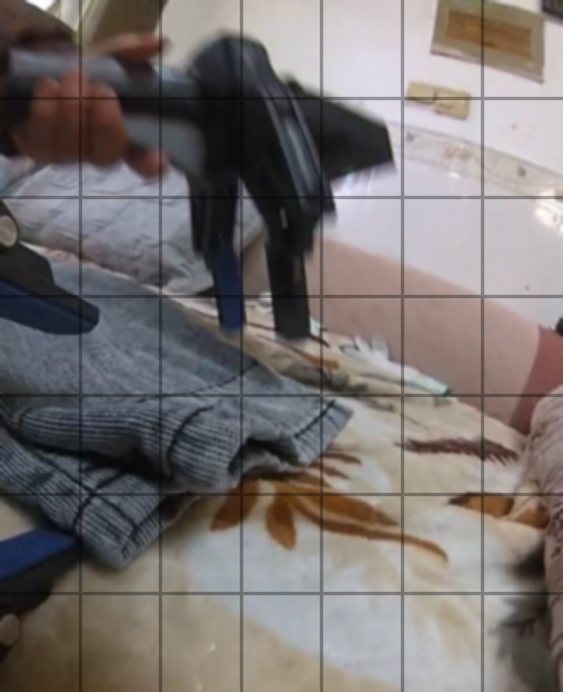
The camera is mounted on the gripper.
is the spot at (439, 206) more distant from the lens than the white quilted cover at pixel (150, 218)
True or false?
True
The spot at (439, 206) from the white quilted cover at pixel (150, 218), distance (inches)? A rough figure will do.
I get 26 in.
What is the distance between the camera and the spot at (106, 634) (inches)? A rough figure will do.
3 in from the camera.
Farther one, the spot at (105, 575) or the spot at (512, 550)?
the spot at (512, 550)
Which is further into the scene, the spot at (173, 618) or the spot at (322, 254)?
I think the spot at (322, 254).
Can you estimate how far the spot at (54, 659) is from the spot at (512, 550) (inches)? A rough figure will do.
Roughly 7 in in a straight line.
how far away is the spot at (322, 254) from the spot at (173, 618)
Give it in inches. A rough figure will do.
roughly 31 in
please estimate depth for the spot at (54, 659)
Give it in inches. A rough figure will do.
I'd say 2 in.
